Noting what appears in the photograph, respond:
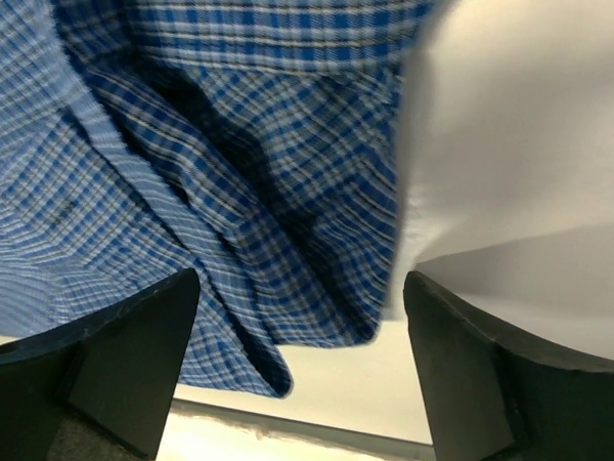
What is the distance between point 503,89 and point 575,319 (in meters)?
0.079

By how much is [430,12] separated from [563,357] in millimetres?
86

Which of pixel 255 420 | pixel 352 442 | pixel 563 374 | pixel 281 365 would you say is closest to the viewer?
pixel 563 374

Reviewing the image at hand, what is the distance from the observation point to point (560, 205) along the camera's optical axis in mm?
111

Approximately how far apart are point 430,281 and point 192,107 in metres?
0.099

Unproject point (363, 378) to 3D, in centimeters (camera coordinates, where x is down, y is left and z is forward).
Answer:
(7.2, -2.8, 19.6)

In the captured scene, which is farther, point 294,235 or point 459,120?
point 294,235

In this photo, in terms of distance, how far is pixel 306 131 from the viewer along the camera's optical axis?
0.122 meters

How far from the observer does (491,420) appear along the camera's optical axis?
0.252 feet

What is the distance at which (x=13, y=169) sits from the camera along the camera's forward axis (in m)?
0.180

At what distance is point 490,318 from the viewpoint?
0.316ft

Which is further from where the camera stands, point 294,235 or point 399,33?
point 294,235

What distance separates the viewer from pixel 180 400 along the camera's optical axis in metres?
0.325

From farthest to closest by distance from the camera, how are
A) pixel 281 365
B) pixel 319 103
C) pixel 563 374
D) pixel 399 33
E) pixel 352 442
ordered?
pixel 352 442, pixel 281 365, pixel 319 103, pixel 399 33, pixel 563 374

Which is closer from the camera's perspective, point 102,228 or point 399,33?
point 399,33

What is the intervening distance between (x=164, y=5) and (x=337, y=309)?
115 mm

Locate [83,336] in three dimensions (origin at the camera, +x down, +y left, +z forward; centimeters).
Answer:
(2.2, 4.7, 8.5)

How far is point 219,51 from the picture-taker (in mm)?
113

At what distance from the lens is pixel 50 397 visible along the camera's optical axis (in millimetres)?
70

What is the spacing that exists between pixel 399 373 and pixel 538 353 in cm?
11.8

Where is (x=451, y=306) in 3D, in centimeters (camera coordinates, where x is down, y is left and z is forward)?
(2.0, -3.8, 10.4)

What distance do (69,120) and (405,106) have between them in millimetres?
129

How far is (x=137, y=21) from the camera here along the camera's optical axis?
0.124m
